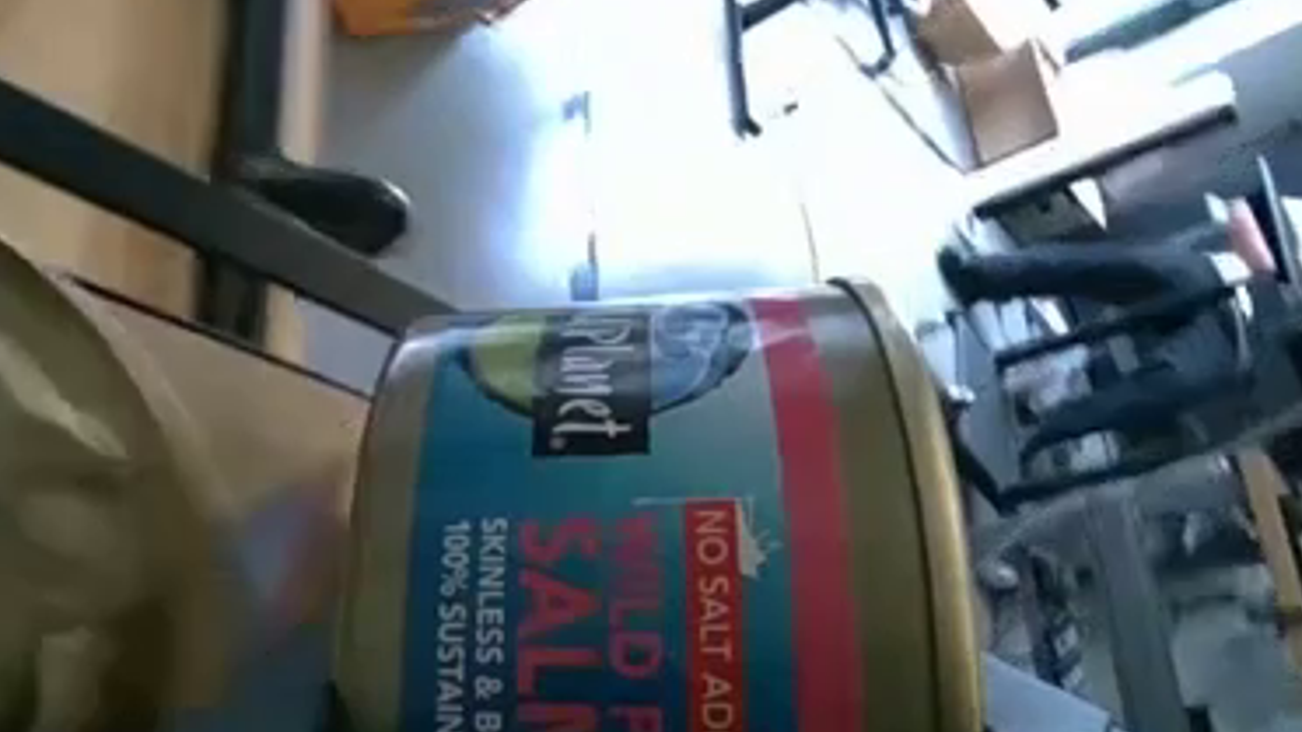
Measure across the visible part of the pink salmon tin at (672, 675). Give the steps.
True size ≈ 4.4 cm
Edges: (337, 675), (981, 675)
Size in pixels = 981 - 337 = 644 px
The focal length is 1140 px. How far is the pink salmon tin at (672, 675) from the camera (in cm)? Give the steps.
Depth = focal length × true size / size in pixels = 1140 × 4.4 / 644 = 7.8 cm
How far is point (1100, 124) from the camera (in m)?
3.75
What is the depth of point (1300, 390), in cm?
299.2
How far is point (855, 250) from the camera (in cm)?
317.7
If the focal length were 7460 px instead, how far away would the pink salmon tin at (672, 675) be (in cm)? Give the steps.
Depth = focal length × true size / size in pixels = 7460 × 4.4 / 644 = 51.0 cm
